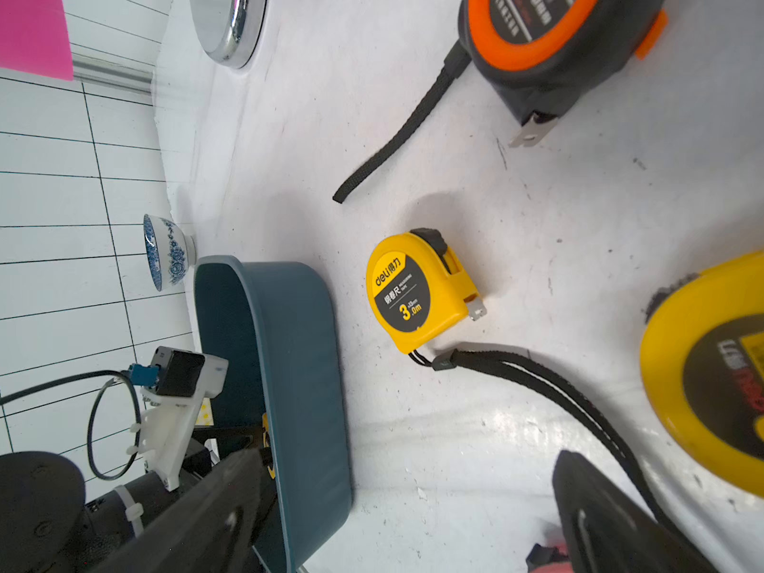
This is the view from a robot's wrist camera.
Depth aside, aligning with the black tape measure at (545, 48) needs a move of 1.5 inches to the right and 4.1 inches up.
Depth aside, aligning with the strap at (452, 68) needs a move of 0.8 inches to the right and 4.2 inches up.
The distance from the camera to the strap at (452, 68) is 5.8 inches.
